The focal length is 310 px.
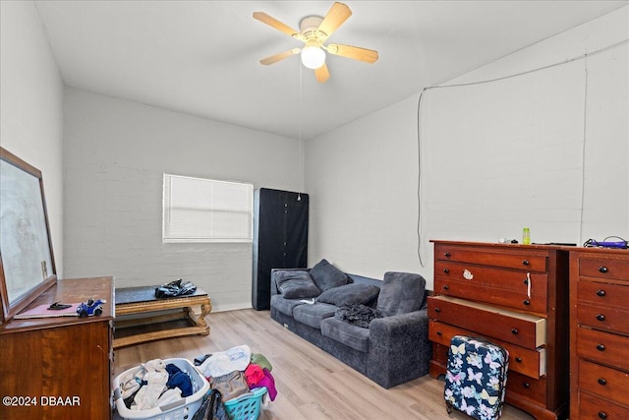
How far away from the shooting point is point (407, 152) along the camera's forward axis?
12.2 feet

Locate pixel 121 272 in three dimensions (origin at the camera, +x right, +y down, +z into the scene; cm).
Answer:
(-251, 82, 400)

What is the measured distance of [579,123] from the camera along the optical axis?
7.78 ft

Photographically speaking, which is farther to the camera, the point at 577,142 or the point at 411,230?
the point at 411,230

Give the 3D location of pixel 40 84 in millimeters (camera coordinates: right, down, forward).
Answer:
(-2255, -1037, 2533)

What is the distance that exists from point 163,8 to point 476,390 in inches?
141

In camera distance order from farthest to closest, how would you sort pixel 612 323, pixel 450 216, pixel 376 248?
pixel 376 248 → pixel 450 216 → pixel 612 323

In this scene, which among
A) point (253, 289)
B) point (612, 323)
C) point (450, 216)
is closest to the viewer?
point (612, 323)

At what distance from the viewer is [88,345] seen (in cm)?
132

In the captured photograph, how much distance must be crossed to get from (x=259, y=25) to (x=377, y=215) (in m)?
2.60

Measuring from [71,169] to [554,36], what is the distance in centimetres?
516

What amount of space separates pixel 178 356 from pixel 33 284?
5.82 ft

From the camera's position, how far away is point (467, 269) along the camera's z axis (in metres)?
2.53

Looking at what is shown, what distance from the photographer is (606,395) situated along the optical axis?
1792 millimetres

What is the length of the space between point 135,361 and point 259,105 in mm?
3256

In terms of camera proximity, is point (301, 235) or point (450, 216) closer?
point (450, 216)

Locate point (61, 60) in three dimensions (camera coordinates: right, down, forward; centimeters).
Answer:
(-257, -151, 312)

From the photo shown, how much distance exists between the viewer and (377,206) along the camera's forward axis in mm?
4113

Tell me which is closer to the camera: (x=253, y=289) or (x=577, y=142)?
(x=577, y=142)

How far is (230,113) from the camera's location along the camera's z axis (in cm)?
446

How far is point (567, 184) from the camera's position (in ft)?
7.95

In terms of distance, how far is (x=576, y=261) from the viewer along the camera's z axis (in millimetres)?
1946

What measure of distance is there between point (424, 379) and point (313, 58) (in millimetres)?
2845
